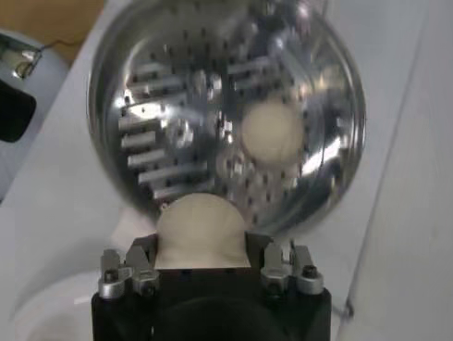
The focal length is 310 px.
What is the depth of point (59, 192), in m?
0.49
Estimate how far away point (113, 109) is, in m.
0.36
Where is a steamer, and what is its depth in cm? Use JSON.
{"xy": [174, 111], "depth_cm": 38.0}
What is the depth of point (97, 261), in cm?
48.0
